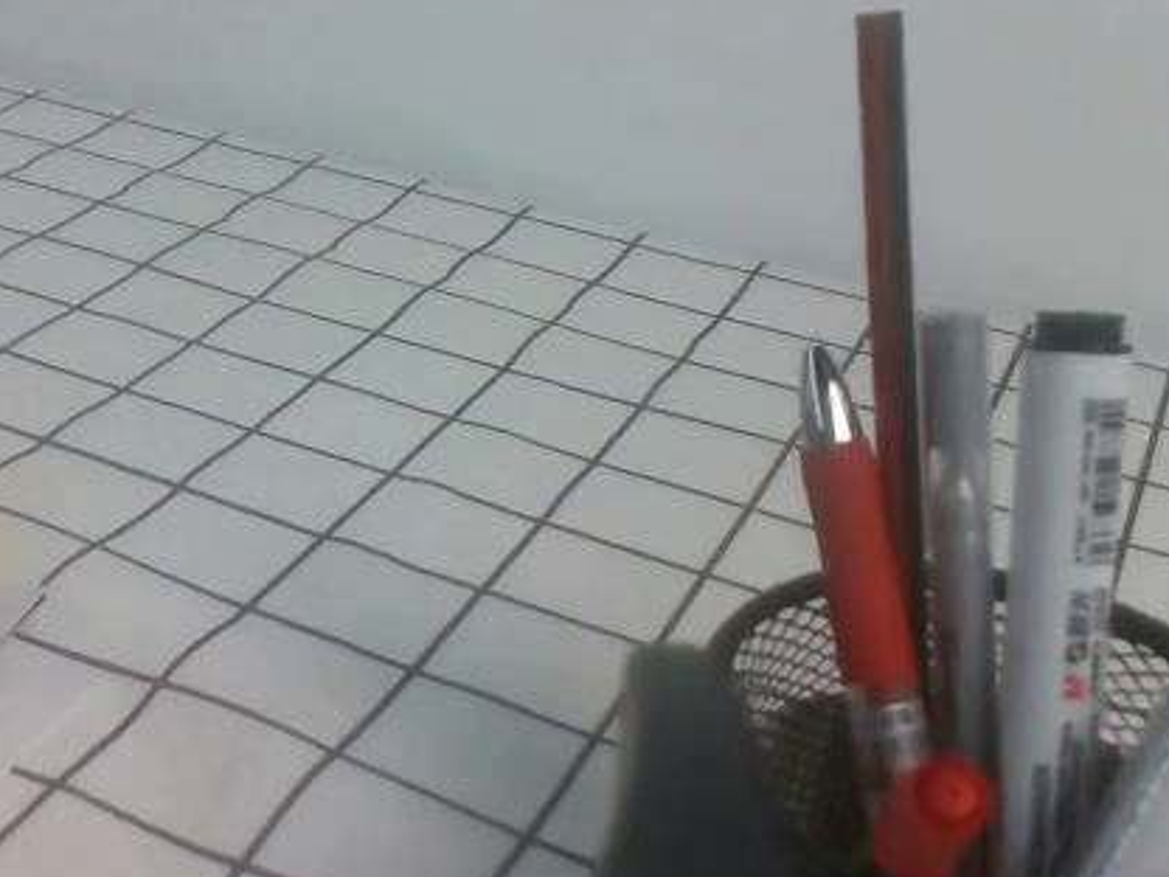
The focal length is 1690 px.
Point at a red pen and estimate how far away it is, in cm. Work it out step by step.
Pixel: (866, 600)
Endpoints: (826, 588), (901, 573)
Span in the image = √((901 - 826)² + (588 - 573)²) = 76 px
Physical span ≈ 1.2 cm
Depth = focal length × physical span / span in the image = 1690 × 1.2 / 76 = 26.7 cm
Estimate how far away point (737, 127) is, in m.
0.636
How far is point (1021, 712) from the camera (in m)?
0.267
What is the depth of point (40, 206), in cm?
69.3
